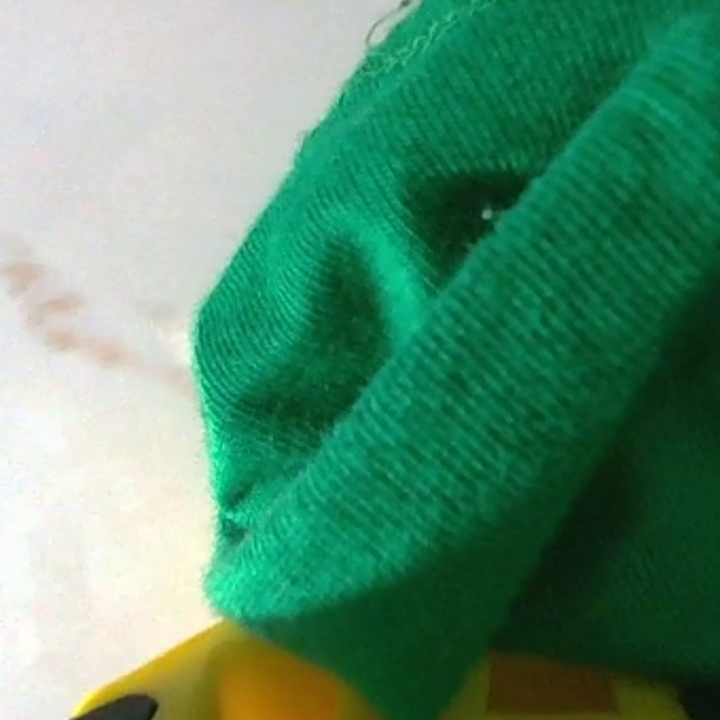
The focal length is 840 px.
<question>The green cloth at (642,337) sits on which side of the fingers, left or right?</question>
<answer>Right!</answer>
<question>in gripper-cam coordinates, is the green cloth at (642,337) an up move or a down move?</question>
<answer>That's a move up.</answer>
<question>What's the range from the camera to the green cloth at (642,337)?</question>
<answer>Its depth is about 5.9 cm.</answer>
